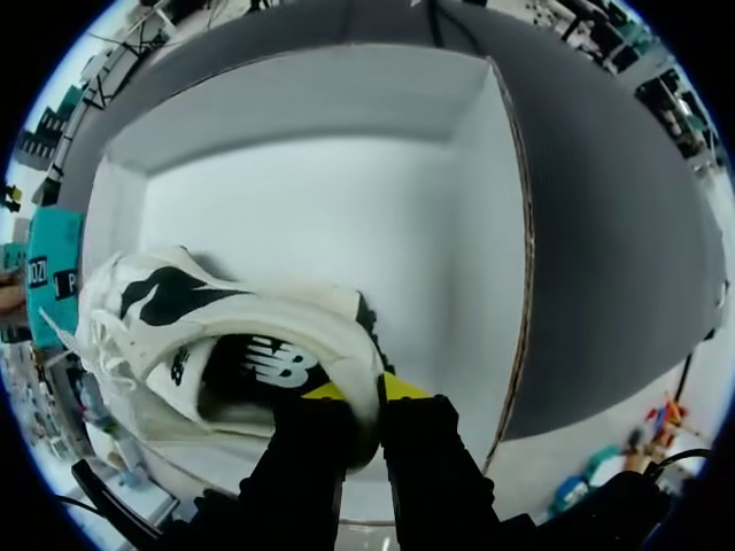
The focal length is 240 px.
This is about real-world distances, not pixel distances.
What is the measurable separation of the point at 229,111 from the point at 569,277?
1.123 feet

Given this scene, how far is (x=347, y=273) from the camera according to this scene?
0.192 m

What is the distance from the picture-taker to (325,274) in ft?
0.632

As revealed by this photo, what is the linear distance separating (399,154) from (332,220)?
82 mm

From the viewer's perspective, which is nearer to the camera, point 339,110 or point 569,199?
point 339,110

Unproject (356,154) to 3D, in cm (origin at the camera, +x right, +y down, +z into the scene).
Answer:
(-1.0, -11.0, 18.9)

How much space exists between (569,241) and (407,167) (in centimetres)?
18.2

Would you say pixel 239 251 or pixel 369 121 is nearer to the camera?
pixel 369 121

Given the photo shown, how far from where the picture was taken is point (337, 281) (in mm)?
192

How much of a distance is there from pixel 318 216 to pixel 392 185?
0.066m

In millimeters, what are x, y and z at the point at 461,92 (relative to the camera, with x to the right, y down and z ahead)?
(63, -129, 119)

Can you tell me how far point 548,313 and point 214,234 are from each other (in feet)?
1.086

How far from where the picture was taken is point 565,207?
18.3 centimetres

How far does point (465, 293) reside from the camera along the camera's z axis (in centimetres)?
17.9

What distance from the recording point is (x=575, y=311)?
18.4cm

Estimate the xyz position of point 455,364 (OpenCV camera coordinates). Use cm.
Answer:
(7.2, 6.9, 18.5)

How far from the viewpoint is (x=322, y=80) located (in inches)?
4.57

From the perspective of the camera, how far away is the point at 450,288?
0.185 m

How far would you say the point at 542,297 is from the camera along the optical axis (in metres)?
0.186

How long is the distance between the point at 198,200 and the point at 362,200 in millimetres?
174

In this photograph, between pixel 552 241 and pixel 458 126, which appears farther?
pixel 552 241
